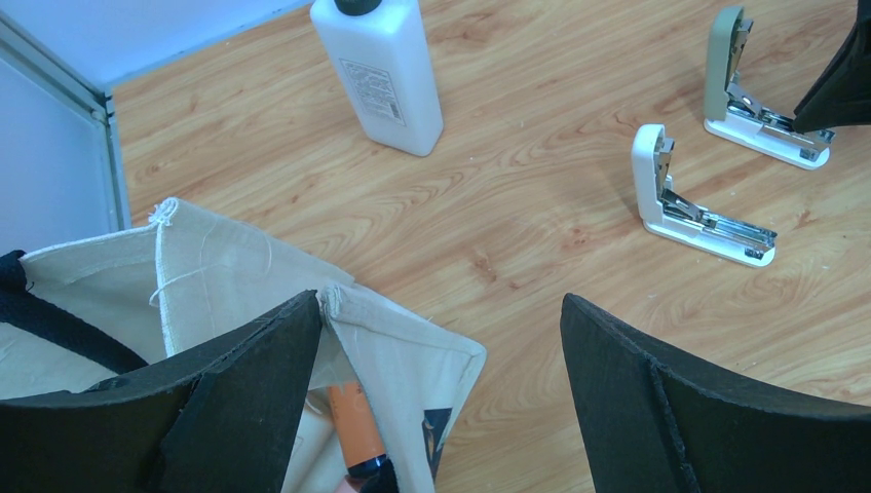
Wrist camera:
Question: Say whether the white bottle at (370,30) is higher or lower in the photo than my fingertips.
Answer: Higher

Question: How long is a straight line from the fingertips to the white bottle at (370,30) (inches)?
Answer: About 9.6 inches

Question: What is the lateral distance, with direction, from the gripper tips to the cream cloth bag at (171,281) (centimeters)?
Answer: Left: 9.0 centimeters

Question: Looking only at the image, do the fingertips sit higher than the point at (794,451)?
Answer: Yes

